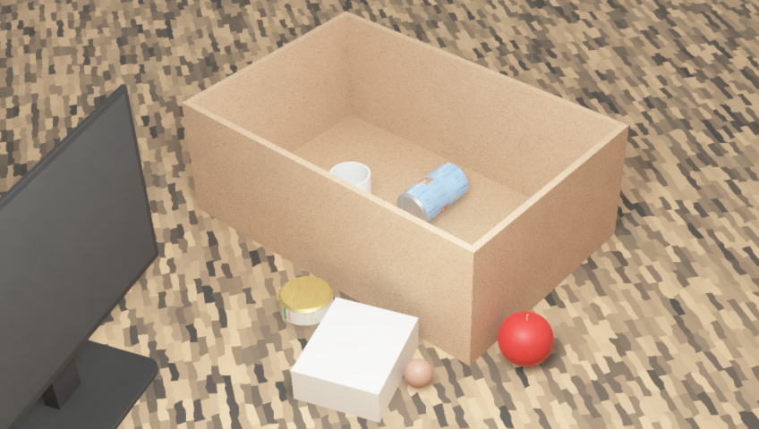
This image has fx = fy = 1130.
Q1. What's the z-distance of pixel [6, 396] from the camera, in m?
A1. Approximately 1.47 m.

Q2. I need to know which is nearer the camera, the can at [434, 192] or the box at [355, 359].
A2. The box, by the look of it.

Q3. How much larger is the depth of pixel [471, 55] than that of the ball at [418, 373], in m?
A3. Estimated 0.76 m.

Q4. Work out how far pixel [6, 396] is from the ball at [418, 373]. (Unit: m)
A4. 0.56 m

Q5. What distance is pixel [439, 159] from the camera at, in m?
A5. It's 2.09 m away.

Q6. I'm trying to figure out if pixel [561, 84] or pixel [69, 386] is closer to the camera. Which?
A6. It's pixel [69, 386].

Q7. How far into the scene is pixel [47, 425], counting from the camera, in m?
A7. About 1.60 m from the camera.

